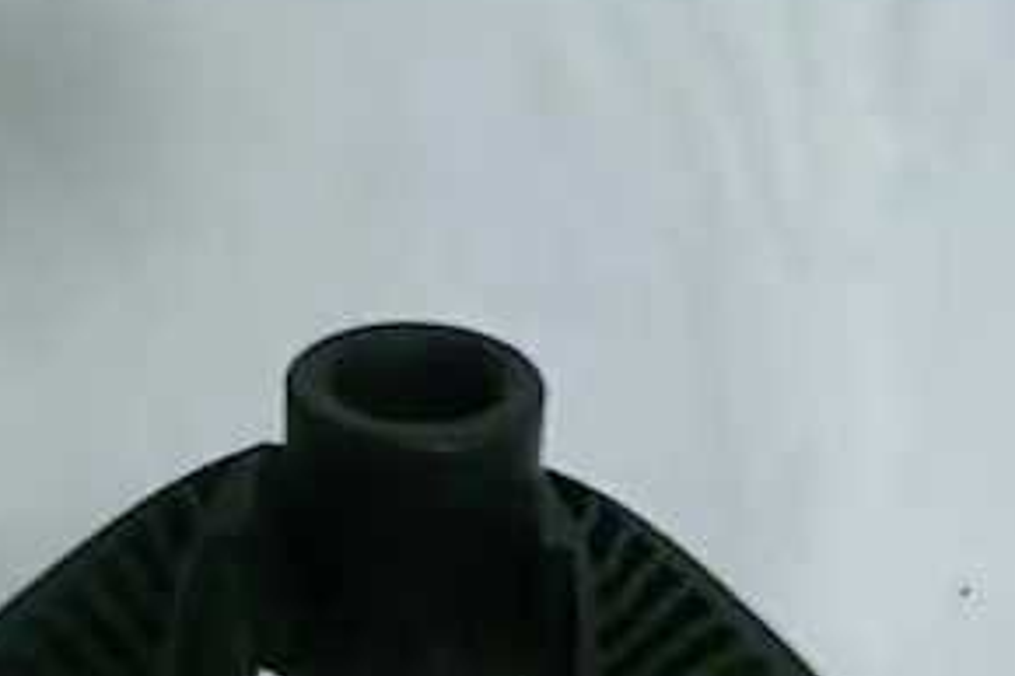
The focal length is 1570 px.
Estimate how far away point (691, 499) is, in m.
0.21
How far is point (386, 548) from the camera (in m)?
0.12
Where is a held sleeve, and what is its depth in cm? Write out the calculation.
Pixel: (414, 618)
Endpoints: (294, 580), (549, 586)
Size in the image = sqrt((549 - 294)^2 + (586 - 580)^2) = 255 px
Actual size: about 2.0 cm
Depth = focal length * actual size / size in the image = 1570 * 2.0 / 255 = 12.3 cm
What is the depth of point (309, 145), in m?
0.20
